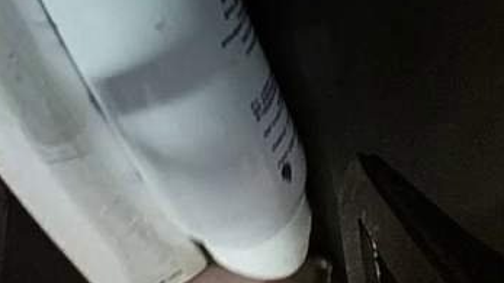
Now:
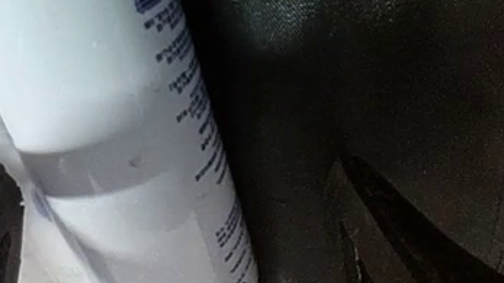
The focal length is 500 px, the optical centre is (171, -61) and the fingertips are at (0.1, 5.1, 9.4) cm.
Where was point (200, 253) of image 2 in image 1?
[243, 135]
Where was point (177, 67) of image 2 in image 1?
out of view
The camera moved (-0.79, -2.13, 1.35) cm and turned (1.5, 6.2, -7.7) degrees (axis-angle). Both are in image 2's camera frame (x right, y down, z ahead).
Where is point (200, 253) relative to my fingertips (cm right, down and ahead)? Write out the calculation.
Same point in image 1: (243, 135)
Lens distortion: too large to triangulate
Depth ≈ 9.6 cm
Right of the camera ≈ 0.6 cm
Down from the camera ≈ 7.0 cm
From the fingertips = (right, down, depth) - fingertips = (0.6, 7.0, 9.6) - (0.1, 5.1, 9.4) = (0.5, 1.9, 0.2) cm
If I closed now, would that point be between the fingertips? maybe
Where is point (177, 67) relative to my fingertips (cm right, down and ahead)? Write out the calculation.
Same point in image 1: out of view, so can't triangulate
Depth ≈ 9.3 cm
Right of the camera = (x - centre x) * depth / focal length = (177 - 171) * 9.3 / 500 = 0.1 cm
Down from the camera = (y - centre y) * depth / focal length = (67 - (-61)) * 9.3 / 500 = 2.4 cm
From the fingertips = (right, down, depth) - fingertips = (0.1, 2.4, 9.3) - (0.1, 5.1, 9.4) = (0.0, -2.7, -0.1) cm
If I closed now, would that point be between the fingertips? no
